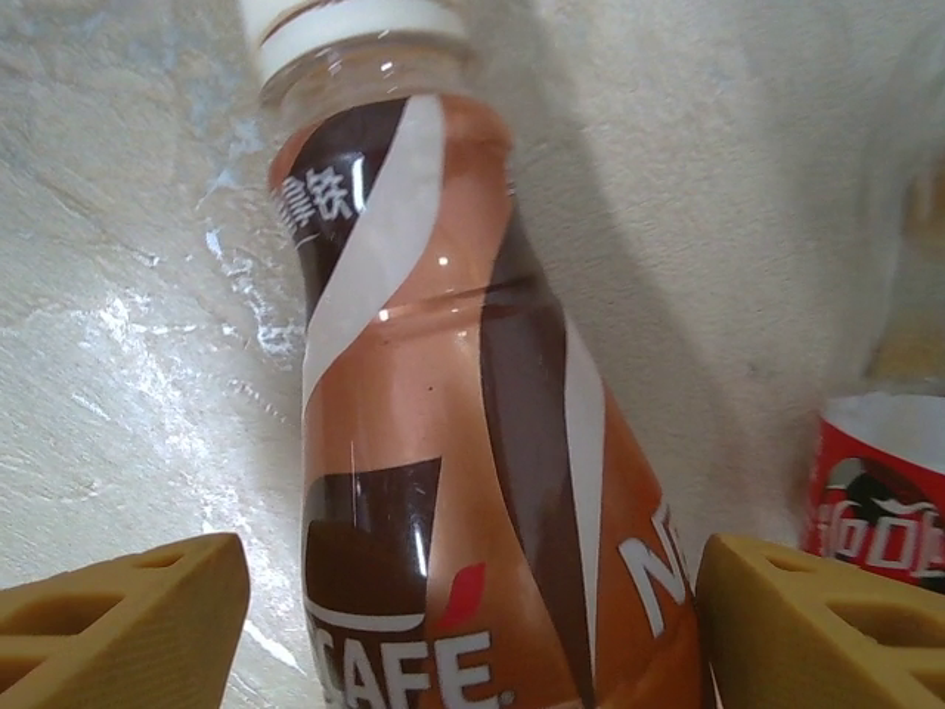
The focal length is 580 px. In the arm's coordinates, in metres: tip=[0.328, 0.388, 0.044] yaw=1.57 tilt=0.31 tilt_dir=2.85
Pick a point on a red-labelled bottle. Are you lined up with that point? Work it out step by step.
Red-labelled bottle: pixel (885, 510)
Going straight down, the gripper lands at: (473, 560)
Error right in the picture ≈ 0.060 m
Error up in the picture ≈ 0.012 m
Picture right, in the arm's axes = (cos(yaw), sin(yaw)) = (cos(1.57), sin(1.57)) = (0.001, 1.000)
Picture up, in the arm's axes = (-sin(yaw), cos(yaw)) = (-1.000, 0.001)
Move = error right × picture right + error up × picture up = 0.060 × (0.001, 1.000) + 0.012 × (-1.000, 0.001) = (-0.012, 0.060) m
Target = tip + move = (0.328, 0.388) + (-0.012, 0.060) = (0.316, 0.448) m
Distance to move = √((-0.012)² + 0.060²) = 0.061 m
Lined up (within 0.02 m)? 0.061 ≥ 0.02, so no
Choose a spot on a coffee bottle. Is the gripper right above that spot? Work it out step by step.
Coffee bottle: pixel (445, 445)
Going straight down, the gripper lands at: (473, 560)
Error right in the picture ≈ -0.005 m
Error up in the picture ≈ 0.026 m
Picture right, in the arm's axes = (cos(yaw), sin(yaw)) = (cos(1.57), sin(1.57)) = (0.001, 1.000)
Picture up, in the arm's axes = (-sin(yaw), cos(yaw)) = (-1.000, 0.001)
Move = error right × picture right + error up × picture up = -0.005 × (0.001, 1.000) + 0.026 × (-1.000, 0.001) = (-0.026, -0.005) m
Target = tip + move = (0.328, 0.388) + (-0.026, -0.005) = (0.302, 0.383) m
Distance to move = √((-0.026)² + (-0.005)²) = 0.026 m
Lined up (within 0.02 m)? 0.026 ≥ 0.02, so no
